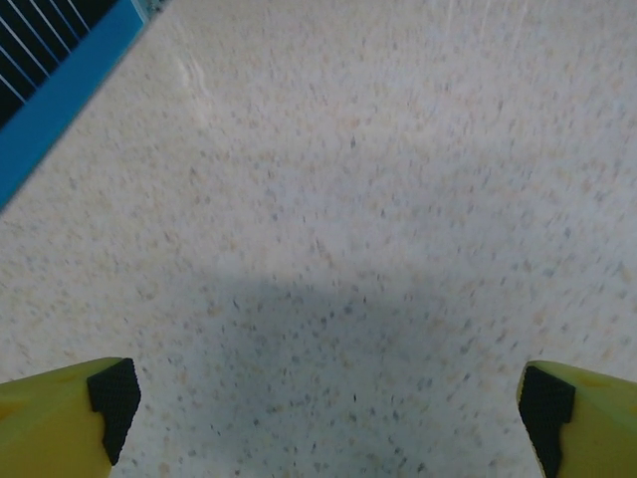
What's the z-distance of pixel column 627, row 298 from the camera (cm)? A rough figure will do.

Approximately 17 cm.

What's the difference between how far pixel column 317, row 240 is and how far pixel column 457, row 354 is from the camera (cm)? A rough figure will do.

Approximately 4 cm.

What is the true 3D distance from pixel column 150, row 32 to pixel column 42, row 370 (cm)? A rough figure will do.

Approximately 32 cm.

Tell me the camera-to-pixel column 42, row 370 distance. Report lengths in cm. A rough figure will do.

Approximately 19 cm.

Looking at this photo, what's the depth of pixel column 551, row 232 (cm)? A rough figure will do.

Approximately 19 cm.

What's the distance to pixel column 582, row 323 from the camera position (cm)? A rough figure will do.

Approximately 16 cm.

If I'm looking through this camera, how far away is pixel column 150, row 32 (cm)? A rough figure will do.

Approximately 37 cm.

